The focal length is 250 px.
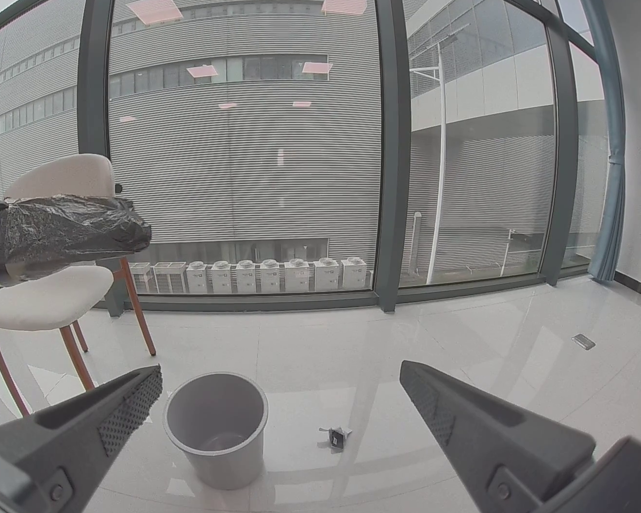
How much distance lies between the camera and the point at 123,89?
2.747ft

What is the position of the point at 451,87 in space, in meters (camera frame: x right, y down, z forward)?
(0.716, -0.859, 1.104)

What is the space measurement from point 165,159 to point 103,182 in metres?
0.549

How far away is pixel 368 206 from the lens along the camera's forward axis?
1.257 m

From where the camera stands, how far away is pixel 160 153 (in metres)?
0.984

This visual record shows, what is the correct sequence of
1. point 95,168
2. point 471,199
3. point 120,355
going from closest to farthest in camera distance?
1. point 95,168
2. point 120,355
3. point 471,199

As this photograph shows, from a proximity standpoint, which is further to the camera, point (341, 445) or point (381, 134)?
point (381, 134)

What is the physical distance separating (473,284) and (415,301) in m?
0.453

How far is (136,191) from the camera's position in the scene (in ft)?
3.311

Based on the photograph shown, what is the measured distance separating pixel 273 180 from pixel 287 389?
2.897ft

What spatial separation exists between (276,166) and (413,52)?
3.005 ft

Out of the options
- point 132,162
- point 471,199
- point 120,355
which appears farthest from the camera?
point 471,199

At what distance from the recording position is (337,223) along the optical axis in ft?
4.116

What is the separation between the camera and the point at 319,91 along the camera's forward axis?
3.427 feet

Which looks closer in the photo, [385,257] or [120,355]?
[120,355]

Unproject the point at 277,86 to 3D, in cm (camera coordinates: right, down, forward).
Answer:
(-17.4, -77.9, 100.4)

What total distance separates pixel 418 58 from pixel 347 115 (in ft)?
1.639

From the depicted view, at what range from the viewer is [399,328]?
1150mm

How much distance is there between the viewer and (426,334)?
3.614ft

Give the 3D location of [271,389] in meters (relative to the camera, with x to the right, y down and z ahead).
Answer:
(-0.150, 0.446, 0.775)

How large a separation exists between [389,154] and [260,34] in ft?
2.733

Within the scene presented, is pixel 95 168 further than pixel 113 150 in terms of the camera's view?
No

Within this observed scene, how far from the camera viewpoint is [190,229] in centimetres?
112.6
